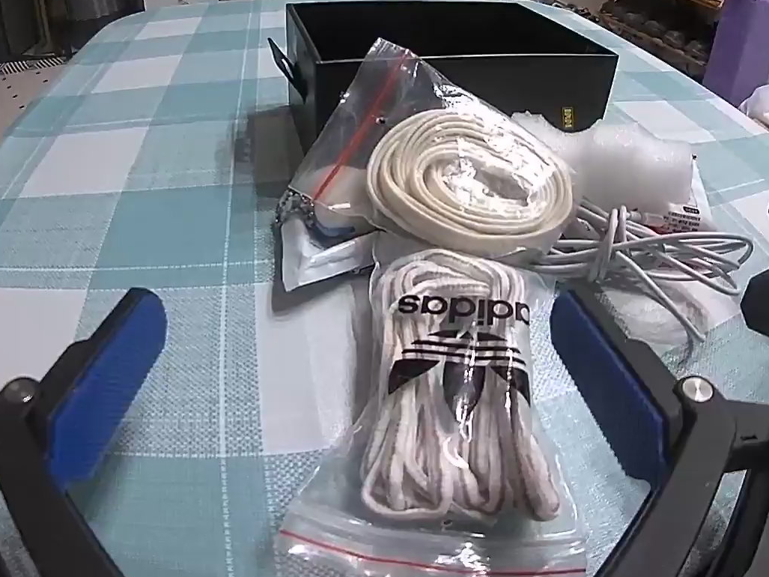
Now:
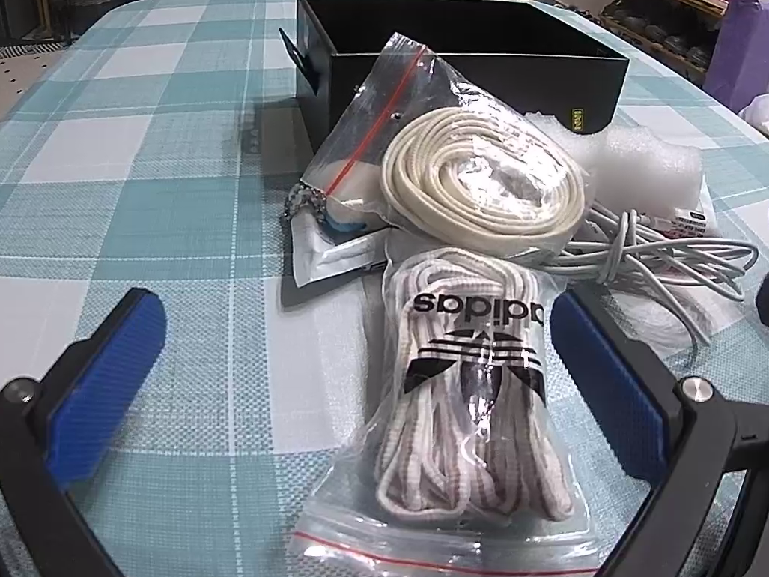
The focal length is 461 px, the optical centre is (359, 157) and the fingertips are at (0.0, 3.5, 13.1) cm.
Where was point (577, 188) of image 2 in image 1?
[564, 186]
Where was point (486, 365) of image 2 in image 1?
[470, 365]
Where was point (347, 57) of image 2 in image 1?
[331, 64]
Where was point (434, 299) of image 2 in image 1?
[419, 300]
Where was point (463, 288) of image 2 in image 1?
[448, 289]
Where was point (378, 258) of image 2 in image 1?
[366, 261]
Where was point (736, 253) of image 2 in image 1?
[730, 247]
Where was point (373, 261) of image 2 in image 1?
[361, 265]
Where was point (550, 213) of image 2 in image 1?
[537, 212]
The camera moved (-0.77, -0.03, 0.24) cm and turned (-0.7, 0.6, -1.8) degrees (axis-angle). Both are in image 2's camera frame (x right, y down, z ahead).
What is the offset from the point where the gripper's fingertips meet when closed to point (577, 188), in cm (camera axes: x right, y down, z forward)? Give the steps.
Match in image 1: (564, 186)
Lens distortion: too large to triangulate
Depth by eye ≈ 17.6 cm
Right of the camera ≈ 9.1 cm
Down from the camera ≈ 1.3 cm
From the fingertips = (right, down, depth) - fingertips = (9.1, 1.3, 17.6) - (0.0, 3.5, 13.1) = (9.1, -2.2, 4.5) cm
Between the fingers? no
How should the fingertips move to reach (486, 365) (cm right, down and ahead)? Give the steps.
Match in image 1: (470, 365)
Lens distortion: too large to triangulate
Depth by eye ≈ 11.5 cm
Right of the camera ≈ 3.5 cm
Down from the camera ≈ 5.8 cm
From the fingertips = (right, down, depth) - fingertips = (3.5, 5.8, 11.5) - (0.0, 3.5, 13.1) = (3.5, 2.3, -1.6) cm
Between the fingers? maybe
